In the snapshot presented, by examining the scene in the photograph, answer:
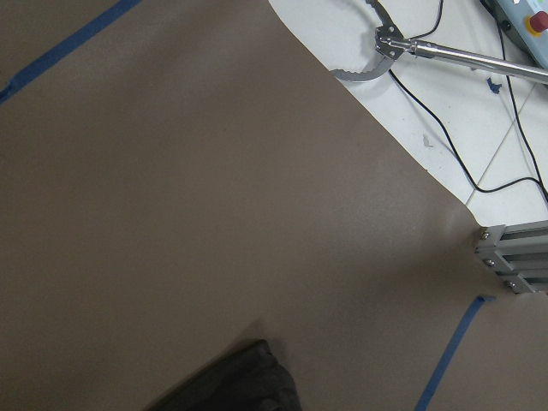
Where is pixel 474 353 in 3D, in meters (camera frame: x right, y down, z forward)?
(0.184, 0.134, 0.366)

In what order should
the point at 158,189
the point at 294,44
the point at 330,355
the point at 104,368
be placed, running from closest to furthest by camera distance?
1. the point at 104,368
2. the point at 158,189
3. the point at 330,355
4. the point at 294,44

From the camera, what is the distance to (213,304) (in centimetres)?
29.2

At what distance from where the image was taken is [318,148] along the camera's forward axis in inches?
13.70

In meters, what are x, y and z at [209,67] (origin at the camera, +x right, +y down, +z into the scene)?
(-0.053, -0.115, 0.325)

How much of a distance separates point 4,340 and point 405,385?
29.9 centimetres

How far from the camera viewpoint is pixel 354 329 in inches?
12.91

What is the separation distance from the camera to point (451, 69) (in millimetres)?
572

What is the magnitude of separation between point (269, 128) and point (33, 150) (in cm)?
17.4

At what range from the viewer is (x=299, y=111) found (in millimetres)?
348

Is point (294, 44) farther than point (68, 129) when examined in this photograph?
Yes

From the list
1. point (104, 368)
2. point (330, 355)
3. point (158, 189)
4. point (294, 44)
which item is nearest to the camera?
point (104, 368)

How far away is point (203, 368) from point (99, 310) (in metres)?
0.082

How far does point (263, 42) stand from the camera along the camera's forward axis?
0.347 metres

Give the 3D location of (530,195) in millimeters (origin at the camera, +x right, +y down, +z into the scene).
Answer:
(377, -18, 585)

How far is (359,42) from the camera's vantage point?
52.0cm

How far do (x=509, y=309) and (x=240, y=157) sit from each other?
30.1 cm

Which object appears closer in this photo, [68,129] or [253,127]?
[68,129]

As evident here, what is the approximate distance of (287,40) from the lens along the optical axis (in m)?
0.357

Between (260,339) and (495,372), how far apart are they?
0.234 meters

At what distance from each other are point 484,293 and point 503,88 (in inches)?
14.81

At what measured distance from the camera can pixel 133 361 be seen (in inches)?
10.49

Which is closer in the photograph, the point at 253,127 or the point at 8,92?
the point at 8,92
